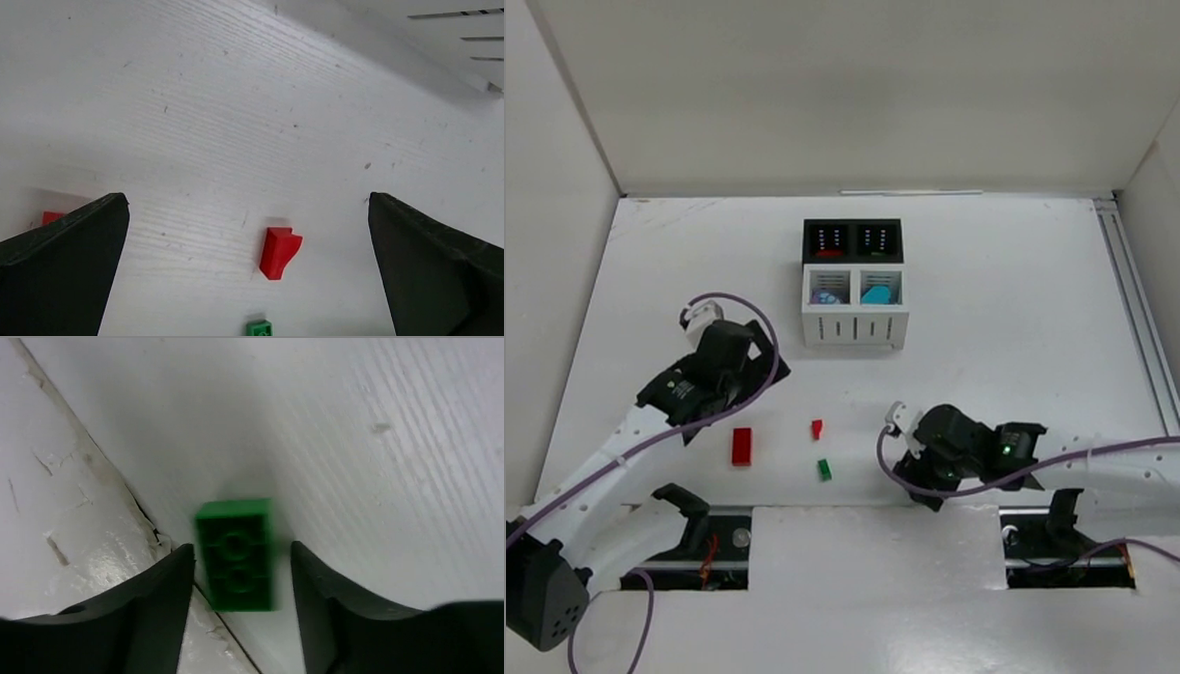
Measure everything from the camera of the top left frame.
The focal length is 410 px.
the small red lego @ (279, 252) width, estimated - 2.2 cm
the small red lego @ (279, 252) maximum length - 3.7 cm
